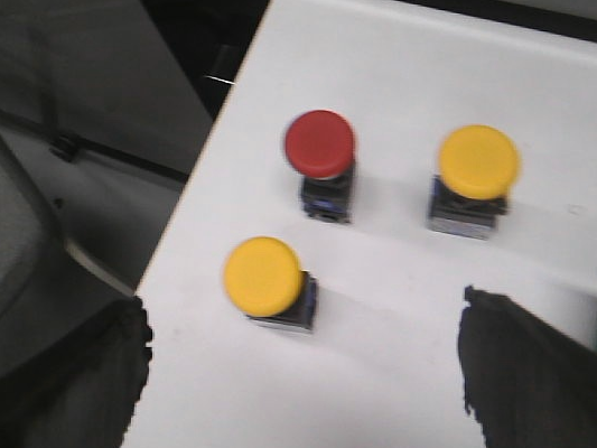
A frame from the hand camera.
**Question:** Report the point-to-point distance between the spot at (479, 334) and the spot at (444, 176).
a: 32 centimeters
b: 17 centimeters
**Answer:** b

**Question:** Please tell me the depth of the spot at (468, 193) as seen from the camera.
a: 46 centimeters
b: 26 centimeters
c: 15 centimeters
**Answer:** b

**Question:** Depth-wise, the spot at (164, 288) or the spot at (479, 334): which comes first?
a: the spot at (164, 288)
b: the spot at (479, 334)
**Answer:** b

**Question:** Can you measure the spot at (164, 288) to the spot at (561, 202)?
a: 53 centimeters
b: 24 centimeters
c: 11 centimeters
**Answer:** b

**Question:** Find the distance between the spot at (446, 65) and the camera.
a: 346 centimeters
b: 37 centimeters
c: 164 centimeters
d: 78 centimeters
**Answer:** b

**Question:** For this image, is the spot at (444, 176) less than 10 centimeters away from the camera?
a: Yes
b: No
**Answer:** b

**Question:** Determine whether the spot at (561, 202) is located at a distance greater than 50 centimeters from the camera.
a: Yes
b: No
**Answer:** b

